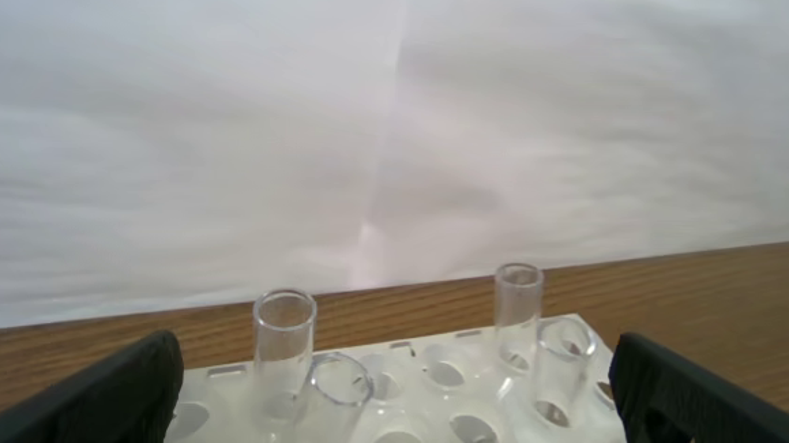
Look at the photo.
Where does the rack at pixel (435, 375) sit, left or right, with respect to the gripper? right
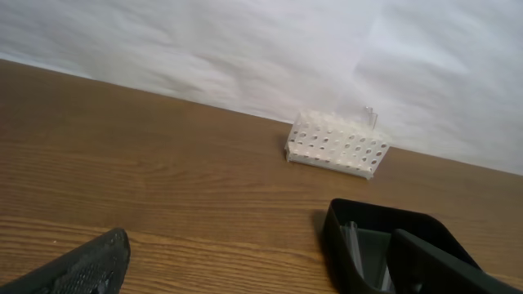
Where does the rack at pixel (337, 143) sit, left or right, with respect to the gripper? right
